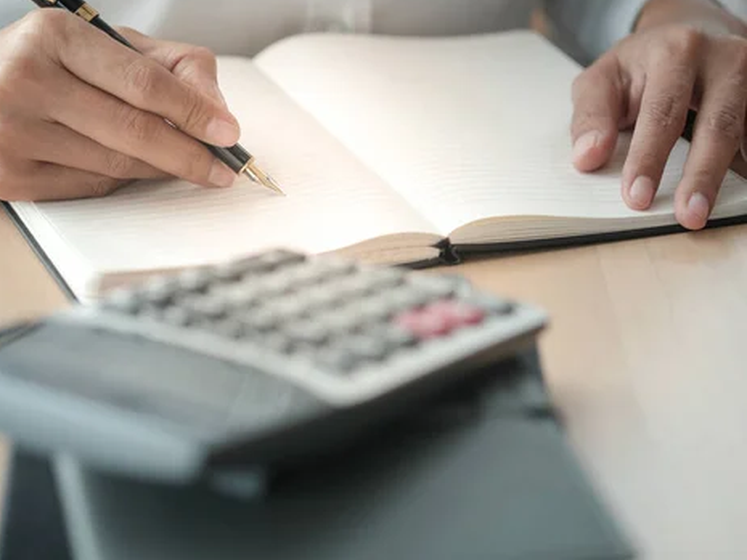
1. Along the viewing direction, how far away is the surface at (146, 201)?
75.0 centimeters
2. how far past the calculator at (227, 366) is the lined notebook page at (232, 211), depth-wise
19.9 centimeters
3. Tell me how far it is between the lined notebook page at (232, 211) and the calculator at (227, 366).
20.4 centimeters
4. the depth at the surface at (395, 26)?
101.3 centimeters
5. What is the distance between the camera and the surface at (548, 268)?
71.2 centimeters
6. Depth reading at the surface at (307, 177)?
76.4 centimeters
